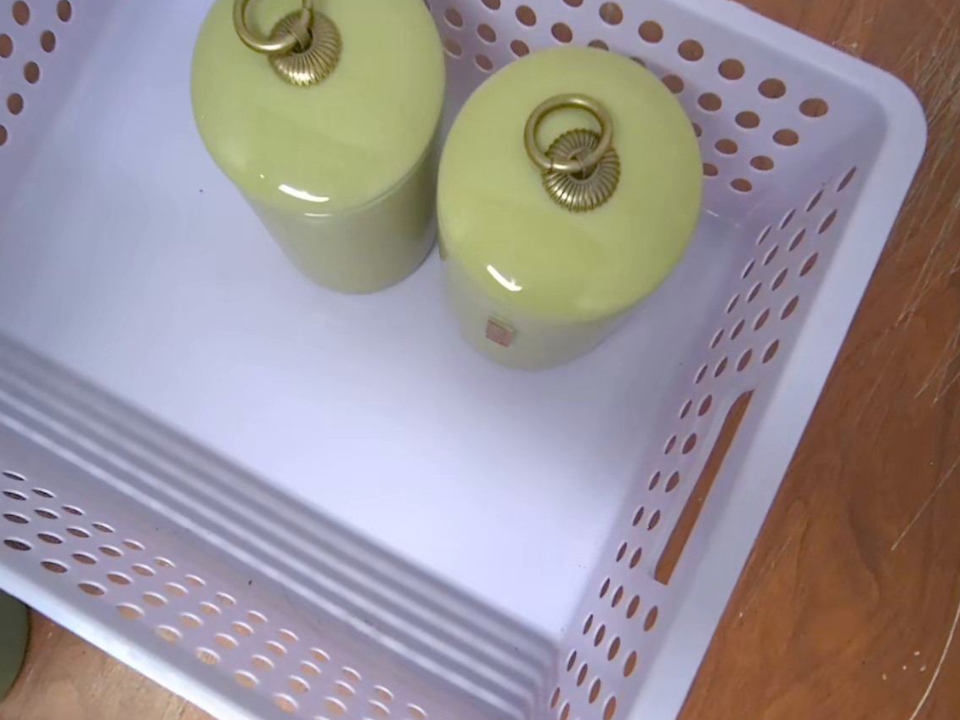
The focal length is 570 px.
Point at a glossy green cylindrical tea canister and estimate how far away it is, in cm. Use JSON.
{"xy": [316, 47], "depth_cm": 16.5}
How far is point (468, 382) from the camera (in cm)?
25.1
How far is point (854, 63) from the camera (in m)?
0.174
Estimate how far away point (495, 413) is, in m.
0.250
